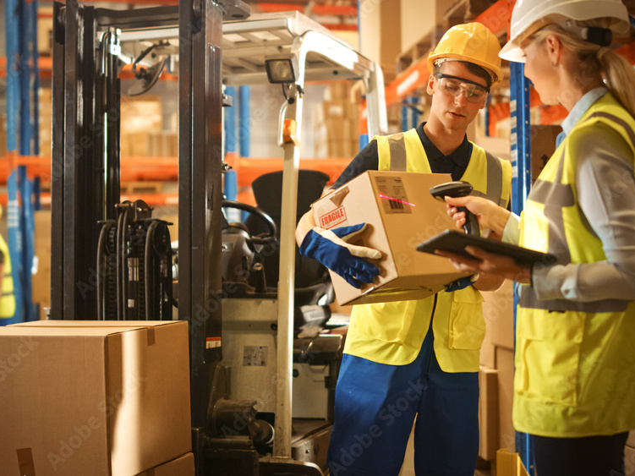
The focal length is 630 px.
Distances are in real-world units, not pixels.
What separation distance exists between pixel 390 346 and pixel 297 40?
1619 millimetres

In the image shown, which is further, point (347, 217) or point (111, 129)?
point (111, 129)

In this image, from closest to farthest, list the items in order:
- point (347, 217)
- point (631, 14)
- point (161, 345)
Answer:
point (347, 217)
point (161, 345)
point (631, 14)

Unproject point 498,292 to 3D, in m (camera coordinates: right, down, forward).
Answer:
(1.11, 0.33, 3.86)

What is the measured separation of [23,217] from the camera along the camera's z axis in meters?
8.43

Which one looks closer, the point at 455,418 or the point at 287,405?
the point at 455,418

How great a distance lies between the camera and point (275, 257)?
3630mm

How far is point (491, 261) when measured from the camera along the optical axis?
1.41 meters

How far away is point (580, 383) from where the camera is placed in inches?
52.4

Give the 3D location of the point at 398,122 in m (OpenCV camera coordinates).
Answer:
(1.02, -1.46, 7.91)

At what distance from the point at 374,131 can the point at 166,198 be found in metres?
6.41

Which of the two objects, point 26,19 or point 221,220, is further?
point 26,19

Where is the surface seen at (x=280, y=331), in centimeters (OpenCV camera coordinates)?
(-17, 42, 283)

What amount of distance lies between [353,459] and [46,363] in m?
1.10

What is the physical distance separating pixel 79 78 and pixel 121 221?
731 millimetres

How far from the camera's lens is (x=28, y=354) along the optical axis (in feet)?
6.97

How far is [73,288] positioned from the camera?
9.71ft

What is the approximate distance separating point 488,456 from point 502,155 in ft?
7.23

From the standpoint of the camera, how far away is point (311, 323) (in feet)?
12.3

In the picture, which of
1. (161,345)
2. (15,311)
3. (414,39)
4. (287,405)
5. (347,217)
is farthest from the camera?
(15,311)

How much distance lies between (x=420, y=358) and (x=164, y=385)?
3.20 ft

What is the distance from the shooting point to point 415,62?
539cm

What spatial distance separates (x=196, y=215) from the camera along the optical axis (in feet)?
9.15
